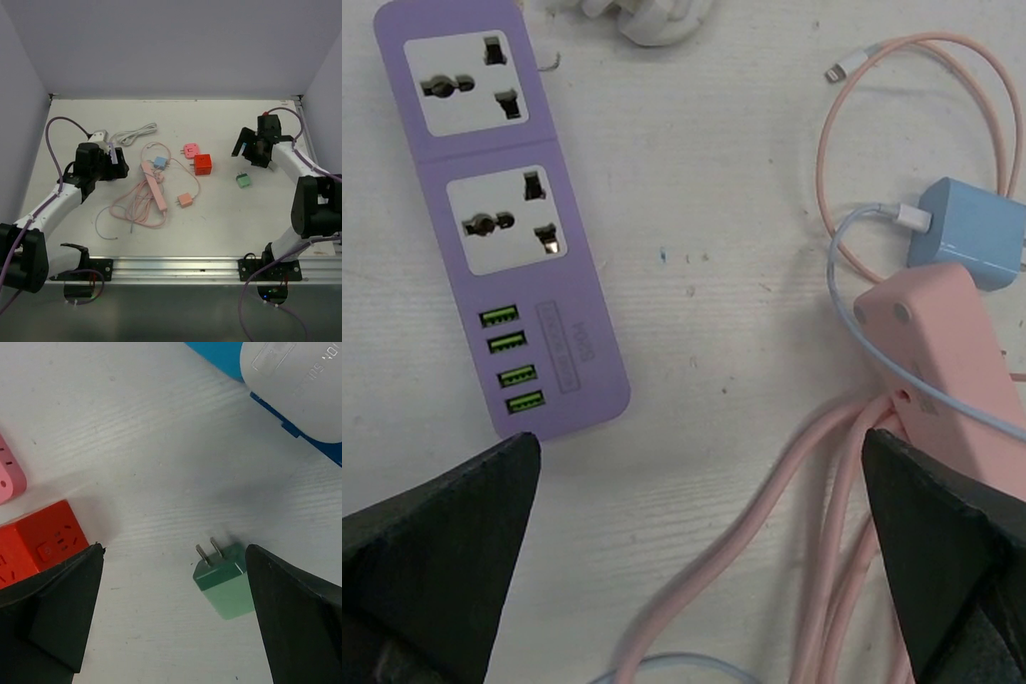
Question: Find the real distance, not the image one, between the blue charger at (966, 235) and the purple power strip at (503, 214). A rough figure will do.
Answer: Around 191 mm, point to point.

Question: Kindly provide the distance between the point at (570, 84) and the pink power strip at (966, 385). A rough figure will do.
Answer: Approximately 197 mm.

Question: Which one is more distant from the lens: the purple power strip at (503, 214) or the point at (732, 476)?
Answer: The point at (732, 476) is the farther one.

